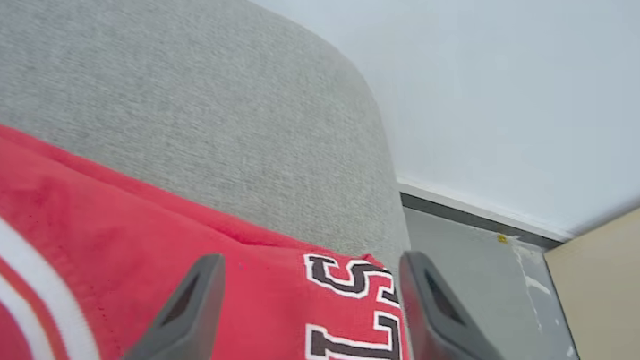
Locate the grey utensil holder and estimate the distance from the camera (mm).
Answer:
Can't see any grey utensil holder.
Do you have the garment in sight?
Answer:
Yes.
